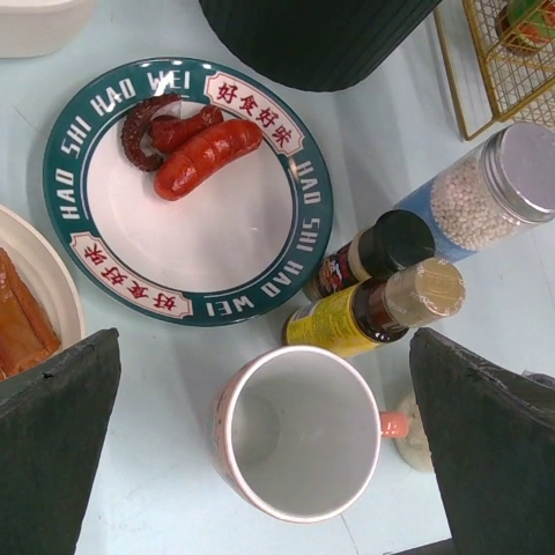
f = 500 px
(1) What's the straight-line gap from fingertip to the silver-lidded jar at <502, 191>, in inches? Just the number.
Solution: 7.4
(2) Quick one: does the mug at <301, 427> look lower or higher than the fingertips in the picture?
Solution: lower
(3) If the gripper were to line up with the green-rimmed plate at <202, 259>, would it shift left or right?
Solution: left
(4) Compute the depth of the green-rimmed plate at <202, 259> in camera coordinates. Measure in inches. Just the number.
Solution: 13.6
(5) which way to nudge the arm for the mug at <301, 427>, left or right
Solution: right
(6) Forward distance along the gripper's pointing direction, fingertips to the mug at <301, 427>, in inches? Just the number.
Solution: 1.7
